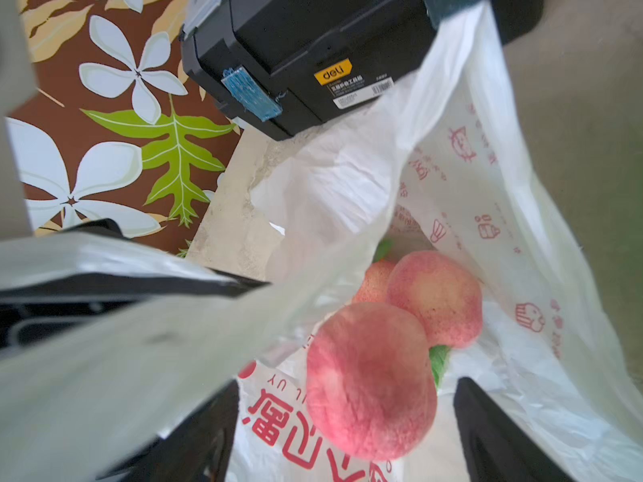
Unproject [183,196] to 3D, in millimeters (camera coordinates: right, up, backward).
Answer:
(-294, 90, -611)

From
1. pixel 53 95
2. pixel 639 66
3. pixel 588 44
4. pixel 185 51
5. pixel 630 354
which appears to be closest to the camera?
pixel 630 354

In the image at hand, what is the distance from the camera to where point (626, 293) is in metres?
0.18

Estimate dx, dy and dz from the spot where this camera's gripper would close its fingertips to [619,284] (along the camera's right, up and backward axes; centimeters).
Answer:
(21.5, 2.0, -8.9)

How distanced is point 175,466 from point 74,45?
1.926 feet

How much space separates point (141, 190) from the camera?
1.829 ft

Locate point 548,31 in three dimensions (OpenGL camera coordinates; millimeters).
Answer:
(232, 199, -255)

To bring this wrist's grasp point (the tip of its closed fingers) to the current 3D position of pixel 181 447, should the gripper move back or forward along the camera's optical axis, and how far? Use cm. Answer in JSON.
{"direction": "back", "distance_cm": 2.6}

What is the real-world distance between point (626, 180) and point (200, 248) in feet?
2.05

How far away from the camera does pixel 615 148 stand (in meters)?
0.20

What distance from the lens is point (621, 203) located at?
0.631ft

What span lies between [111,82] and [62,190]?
0.18m

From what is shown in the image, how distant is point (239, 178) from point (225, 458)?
0.51 metres

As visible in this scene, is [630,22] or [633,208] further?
[630,22]

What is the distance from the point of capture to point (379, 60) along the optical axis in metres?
0.31

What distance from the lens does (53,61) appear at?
0.43m

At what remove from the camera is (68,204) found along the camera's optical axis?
0.50 m

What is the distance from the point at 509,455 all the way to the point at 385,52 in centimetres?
34.4

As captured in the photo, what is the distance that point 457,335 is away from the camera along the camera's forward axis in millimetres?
167

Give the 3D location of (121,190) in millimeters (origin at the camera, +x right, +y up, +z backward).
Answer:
(-367, 87, -537)

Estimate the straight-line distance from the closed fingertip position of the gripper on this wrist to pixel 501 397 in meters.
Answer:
0.18

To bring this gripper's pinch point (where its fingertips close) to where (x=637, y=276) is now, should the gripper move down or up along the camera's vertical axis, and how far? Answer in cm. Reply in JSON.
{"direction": "up", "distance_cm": 2.6}

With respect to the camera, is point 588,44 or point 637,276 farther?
point 588,44

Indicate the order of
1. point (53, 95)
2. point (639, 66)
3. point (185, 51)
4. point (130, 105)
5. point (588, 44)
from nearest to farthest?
point (639, 66) → point (588, 44) → point (185, 51) → point (53, 95) → point (130, 105)

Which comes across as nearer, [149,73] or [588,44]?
[588,44]

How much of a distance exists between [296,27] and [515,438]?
0.35 metres

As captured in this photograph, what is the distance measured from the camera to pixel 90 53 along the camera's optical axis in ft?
1.46
